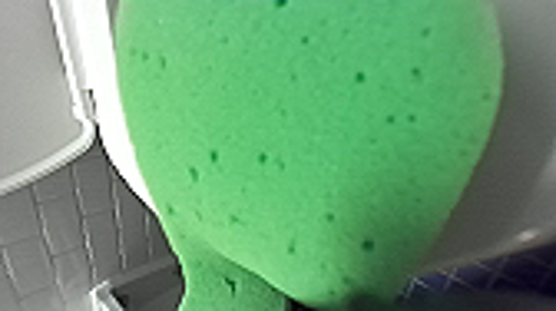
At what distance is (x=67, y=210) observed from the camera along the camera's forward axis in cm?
69.3

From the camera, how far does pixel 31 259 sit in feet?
2.216

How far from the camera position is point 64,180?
662mm

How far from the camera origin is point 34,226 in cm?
65.3

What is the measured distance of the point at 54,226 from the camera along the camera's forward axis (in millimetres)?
685

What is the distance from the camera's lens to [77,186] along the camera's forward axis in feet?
2.261

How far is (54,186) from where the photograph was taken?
65.3 centimetres
